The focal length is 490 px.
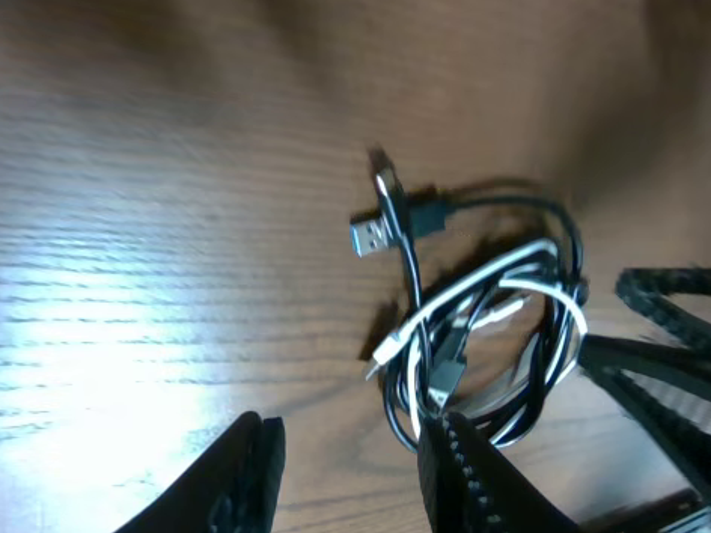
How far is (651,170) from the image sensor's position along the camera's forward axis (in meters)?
0.268

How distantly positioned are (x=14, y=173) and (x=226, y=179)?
59mm

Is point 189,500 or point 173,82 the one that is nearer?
point 189,500

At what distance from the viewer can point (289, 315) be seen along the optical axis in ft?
0.639

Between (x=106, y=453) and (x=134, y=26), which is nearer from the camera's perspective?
(x=134, y=26)

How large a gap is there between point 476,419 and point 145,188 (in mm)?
213

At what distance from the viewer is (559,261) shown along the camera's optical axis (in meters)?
0.247

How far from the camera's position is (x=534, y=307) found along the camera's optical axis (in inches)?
10.47

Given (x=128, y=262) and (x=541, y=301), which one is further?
(x=541, y=301)

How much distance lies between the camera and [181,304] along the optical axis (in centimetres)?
17.2

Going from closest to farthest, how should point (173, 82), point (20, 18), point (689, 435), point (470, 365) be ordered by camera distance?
point (20, 18) → point (173, 82) → point (689, 435) → point (470, 365)

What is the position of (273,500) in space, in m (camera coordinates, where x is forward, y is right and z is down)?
(0.092, -0.016, 0.044)

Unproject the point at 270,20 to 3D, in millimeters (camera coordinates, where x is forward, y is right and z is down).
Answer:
(149, -26, -75)

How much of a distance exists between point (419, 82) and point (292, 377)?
129 mm

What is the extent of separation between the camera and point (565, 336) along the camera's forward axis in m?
0.269

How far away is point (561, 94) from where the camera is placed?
0.216 metres

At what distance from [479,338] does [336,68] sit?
0.506ft

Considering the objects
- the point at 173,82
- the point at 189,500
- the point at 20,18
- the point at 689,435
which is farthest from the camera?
the point at 689,435

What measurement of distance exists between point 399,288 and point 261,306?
0.063m

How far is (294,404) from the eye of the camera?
0.702ft

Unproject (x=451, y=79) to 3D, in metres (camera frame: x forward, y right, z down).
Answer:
(0.187, 0.036, -0.072)

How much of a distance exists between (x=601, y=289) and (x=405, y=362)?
14.3 centimetres

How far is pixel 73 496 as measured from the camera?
0.181m
